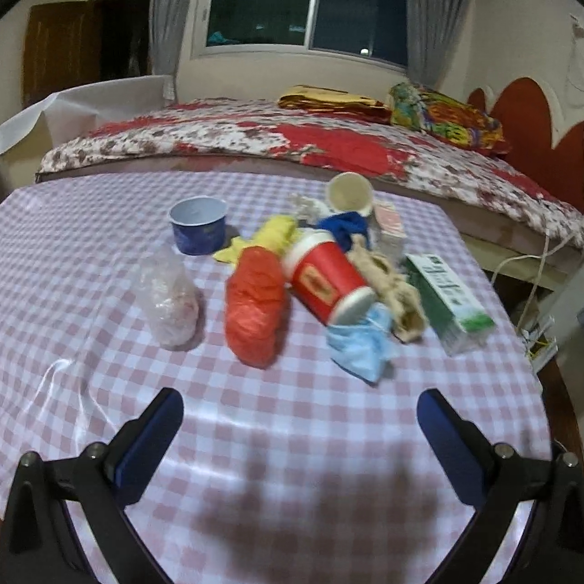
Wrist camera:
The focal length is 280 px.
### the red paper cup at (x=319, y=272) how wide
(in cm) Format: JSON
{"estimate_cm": 5.9}

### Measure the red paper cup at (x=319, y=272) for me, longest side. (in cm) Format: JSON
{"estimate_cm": 9.2}

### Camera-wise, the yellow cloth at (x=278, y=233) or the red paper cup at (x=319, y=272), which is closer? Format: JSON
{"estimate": "red paper cup"}

